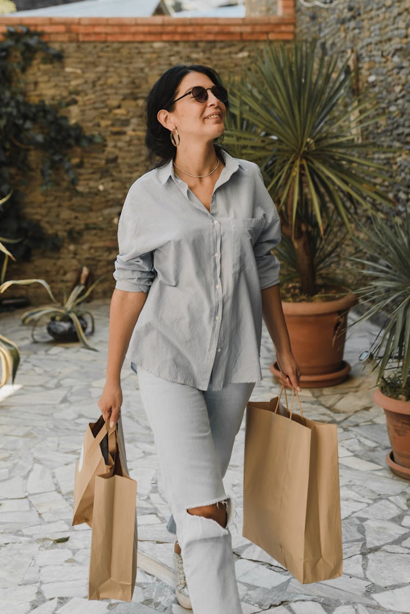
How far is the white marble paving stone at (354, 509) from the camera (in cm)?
302.0
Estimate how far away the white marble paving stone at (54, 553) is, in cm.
268.0
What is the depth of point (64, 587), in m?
2.461
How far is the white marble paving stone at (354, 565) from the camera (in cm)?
255.1
